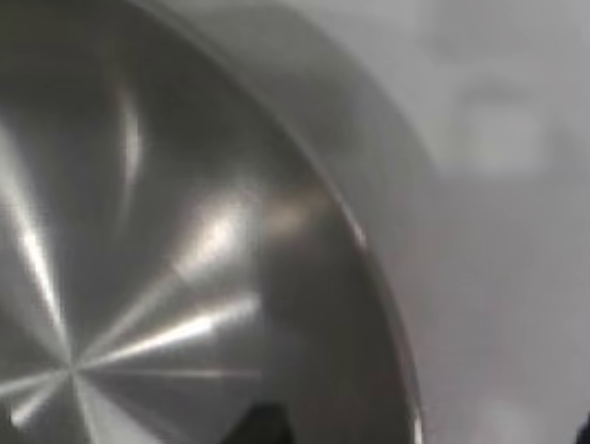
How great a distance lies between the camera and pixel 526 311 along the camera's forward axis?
350 millimetres

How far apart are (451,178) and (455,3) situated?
5.5 cm

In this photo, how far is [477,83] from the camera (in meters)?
0.351

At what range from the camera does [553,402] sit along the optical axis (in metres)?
0.349

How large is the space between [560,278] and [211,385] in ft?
0.365

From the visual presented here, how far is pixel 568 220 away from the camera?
0.346 meters

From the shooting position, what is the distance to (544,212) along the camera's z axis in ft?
1.140

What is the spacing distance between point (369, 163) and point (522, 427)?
9.6 cm

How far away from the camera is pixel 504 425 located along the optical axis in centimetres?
35.4

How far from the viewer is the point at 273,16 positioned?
367 millimetres

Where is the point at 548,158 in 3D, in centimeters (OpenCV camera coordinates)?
(7.9, -2.0, 34.7)

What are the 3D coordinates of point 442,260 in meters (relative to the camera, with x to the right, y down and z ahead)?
(0.046, 0.012, 0.356)

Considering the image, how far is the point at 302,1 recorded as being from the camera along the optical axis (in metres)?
0.364

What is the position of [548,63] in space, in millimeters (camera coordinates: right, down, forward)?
(78, -49, 345)

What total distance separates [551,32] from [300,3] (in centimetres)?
8.0

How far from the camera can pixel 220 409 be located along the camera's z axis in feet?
1.147
